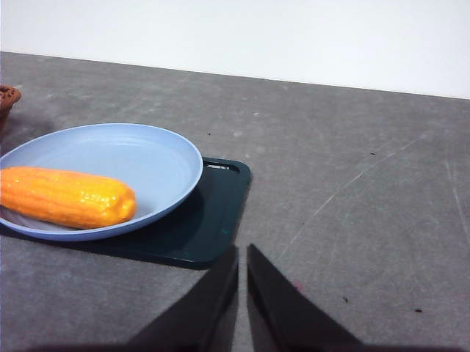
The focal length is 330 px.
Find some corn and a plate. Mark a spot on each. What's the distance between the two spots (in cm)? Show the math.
Corn: pixel (67, 198), depth ≈ 26.6 cm
Plate: pixel (150, 158), depth ≈ 39.1 cm
Offset in the image plane ≈ 5.0 cm
Depth offset = 39.1 - 26.6 = 12.5 cm
Distance = √(offset in the image plane² + depth offset²) = √(5.0² + 12.5²) = 13.5 cm
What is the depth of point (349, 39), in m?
0.653
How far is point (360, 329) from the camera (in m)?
0.234
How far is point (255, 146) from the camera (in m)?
0.459
